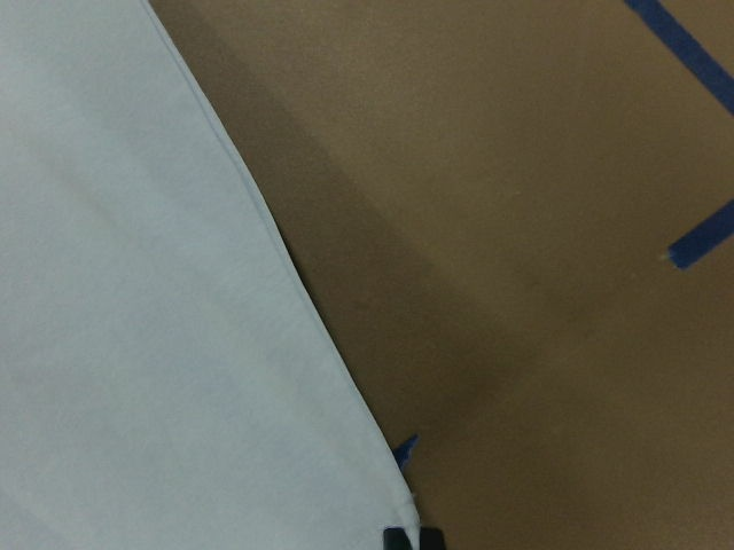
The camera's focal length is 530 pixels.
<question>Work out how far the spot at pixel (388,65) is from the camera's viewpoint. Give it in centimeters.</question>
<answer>Estimated at 22.8 centimeters.</answer>
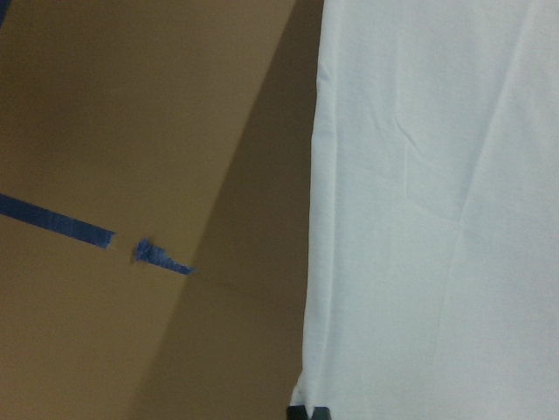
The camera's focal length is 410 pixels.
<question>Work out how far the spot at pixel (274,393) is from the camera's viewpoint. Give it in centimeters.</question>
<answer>Estimated at 25.0 centimeters.</answer>
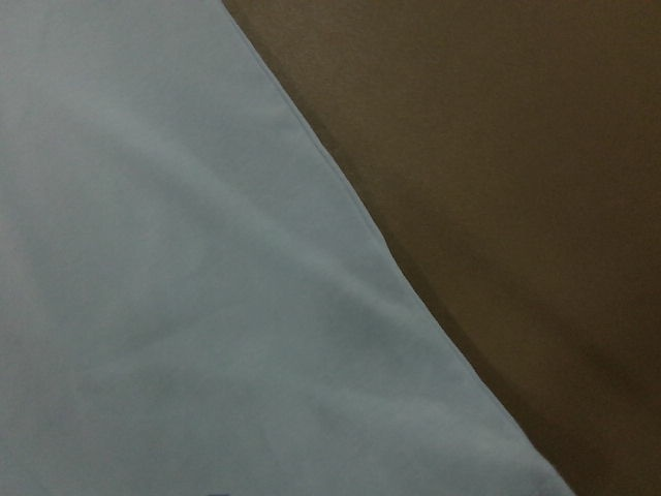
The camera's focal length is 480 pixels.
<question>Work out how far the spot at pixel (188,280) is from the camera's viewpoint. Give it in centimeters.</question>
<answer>Estimated at 20.5 centimeters.</answer>
